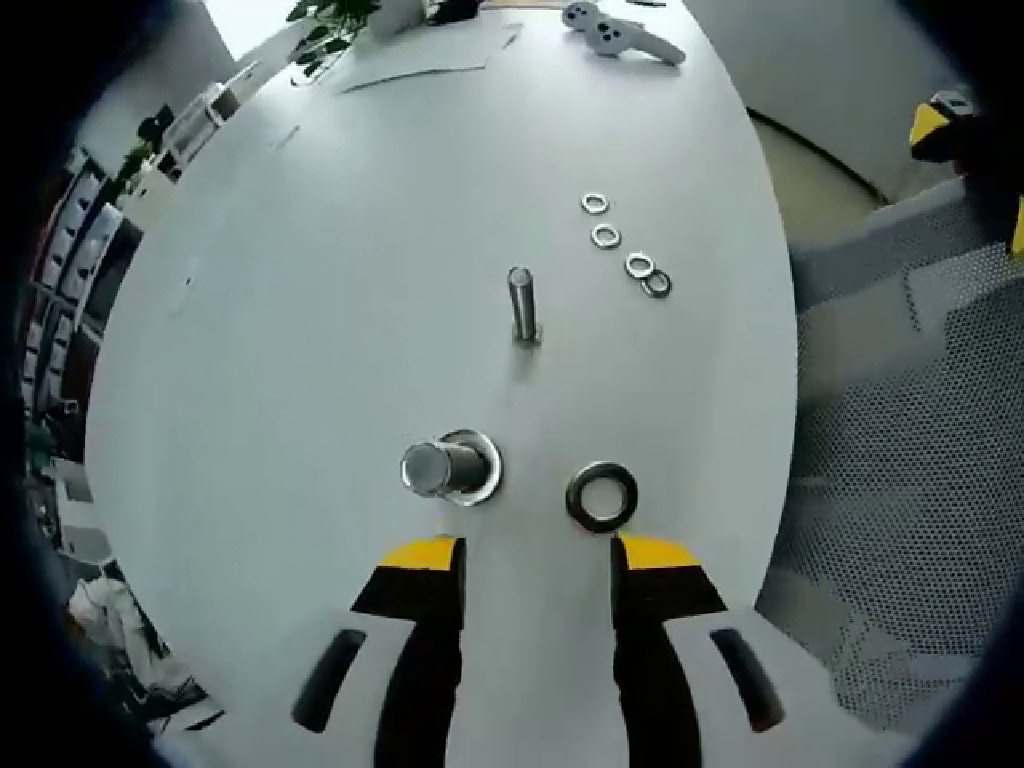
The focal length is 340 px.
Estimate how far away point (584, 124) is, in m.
0.23
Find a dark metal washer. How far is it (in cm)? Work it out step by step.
Location: (602, 471)
Edges: (578, 521), (628, 471)
Size in the image = √((628 − 578)² + (521 − 471)²) = 71 px
Physical size ≈ 3.5 cm
Depth = focal length × physical size / size in the image = 340 × 3.5 / 71 = 16.8 cm
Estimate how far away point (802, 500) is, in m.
0.16
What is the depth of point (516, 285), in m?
0.12
